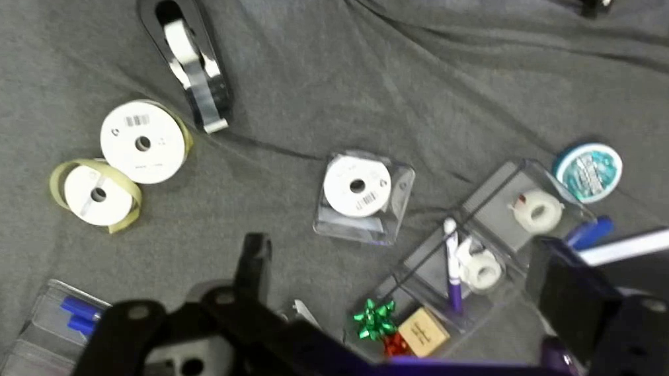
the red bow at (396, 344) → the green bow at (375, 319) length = 0.050 m
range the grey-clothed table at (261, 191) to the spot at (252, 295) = 0.518 m
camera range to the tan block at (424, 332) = 0.672 m
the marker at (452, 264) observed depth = 0.669 m
